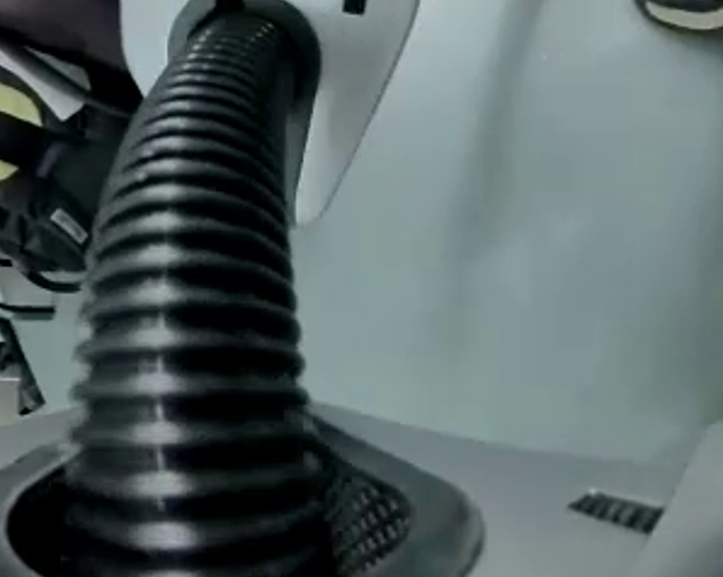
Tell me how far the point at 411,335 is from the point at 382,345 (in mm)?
35

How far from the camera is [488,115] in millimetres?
427

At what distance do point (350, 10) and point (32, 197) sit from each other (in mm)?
538

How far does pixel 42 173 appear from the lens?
0.38m

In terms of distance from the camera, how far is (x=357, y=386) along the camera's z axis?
1.523 feet

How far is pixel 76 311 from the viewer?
0.61 m

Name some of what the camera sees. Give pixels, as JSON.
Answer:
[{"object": "hose", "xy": [192, 289]}]

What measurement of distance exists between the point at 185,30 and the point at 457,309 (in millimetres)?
397

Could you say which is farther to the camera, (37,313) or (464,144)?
(37,313)

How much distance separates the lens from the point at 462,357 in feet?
1.43

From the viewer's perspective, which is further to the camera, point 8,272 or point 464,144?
point 8,272

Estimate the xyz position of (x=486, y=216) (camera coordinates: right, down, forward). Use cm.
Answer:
(14.2, -7.6, 43.1)

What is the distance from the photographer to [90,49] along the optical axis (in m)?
0.29

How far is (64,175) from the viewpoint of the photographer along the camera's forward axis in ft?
1.36

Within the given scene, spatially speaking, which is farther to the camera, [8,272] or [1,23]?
[8,272]

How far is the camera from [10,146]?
13.10 inches

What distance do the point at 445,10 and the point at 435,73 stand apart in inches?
3.82

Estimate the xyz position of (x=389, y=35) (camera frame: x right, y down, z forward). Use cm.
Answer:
(1.3, -7.1, 9.6)
